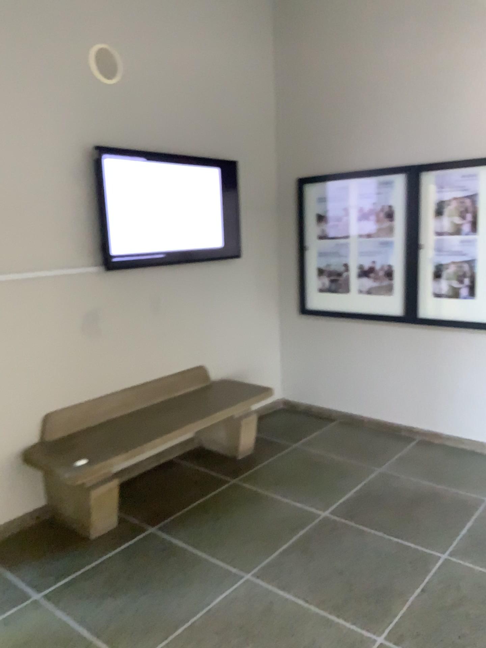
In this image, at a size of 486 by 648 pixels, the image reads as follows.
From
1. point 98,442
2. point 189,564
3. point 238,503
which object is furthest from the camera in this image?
point 238,503

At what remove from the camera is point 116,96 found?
3359 mm

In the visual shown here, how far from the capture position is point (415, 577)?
8.23 feet

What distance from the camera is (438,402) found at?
158 inches

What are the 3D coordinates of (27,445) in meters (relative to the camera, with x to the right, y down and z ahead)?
(-1.20, 0.72, 3.06)

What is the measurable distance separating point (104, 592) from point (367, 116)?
348 centimetres

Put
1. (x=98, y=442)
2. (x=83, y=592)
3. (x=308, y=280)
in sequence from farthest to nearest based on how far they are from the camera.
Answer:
(x=308, y=280), (x=98, y=442), (x=83, y=592)

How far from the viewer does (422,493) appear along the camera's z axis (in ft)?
10.7

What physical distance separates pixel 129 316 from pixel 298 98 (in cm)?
225

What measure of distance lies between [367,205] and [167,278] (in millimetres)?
1606

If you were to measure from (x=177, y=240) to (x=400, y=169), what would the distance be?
167cm

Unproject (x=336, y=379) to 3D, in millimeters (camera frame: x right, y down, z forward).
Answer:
(789, 523, 4539)

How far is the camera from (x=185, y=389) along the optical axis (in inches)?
153

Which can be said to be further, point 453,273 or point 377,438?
point 377,438

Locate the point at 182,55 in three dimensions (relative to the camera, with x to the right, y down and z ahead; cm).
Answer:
(-41, -179, 373)

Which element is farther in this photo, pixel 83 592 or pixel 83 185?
pixel 83 185

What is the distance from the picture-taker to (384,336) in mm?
4203

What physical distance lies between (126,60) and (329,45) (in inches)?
64.4

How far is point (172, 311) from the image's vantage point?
3.89 m

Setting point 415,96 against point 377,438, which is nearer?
point 415,96

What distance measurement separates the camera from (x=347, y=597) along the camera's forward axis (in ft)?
7.87

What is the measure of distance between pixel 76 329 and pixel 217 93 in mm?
2057

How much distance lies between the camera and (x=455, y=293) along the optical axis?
12.6 ft
